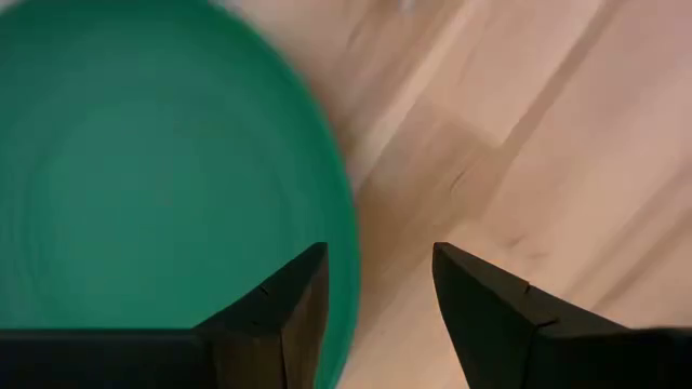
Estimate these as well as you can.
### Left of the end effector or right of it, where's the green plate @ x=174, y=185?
left

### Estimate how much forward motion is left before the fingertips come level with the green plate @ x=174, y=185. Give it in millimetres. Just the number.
79

